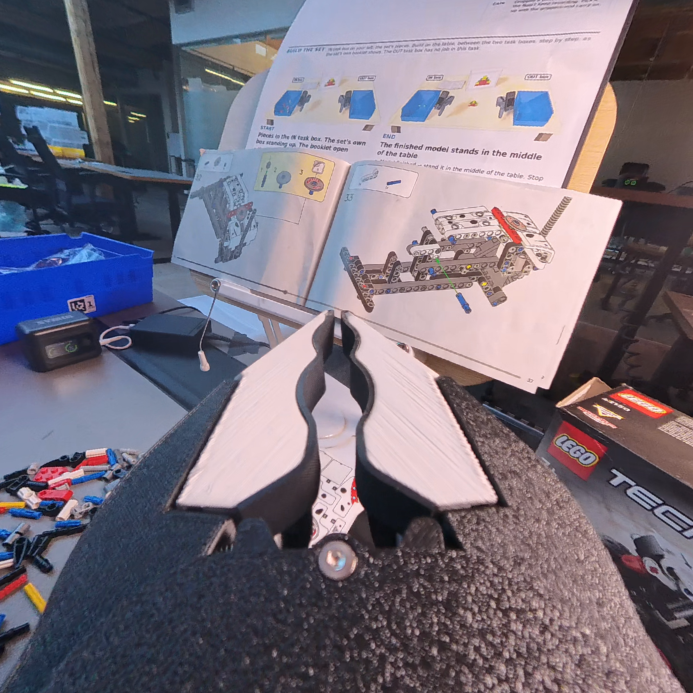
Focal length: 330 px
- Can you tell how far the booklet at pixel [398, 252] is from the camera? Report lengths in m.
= 0.247
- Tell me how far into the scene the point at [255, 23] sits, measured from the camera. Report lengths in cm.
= 389.8
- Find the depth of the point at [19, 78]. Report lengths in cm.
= 462.2
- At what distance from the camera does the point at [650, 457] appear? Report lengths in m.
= 0.200
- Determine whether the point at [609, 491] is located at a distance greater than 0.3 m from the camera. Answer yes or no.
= no
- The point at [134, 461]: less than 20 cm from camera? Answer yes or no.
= no
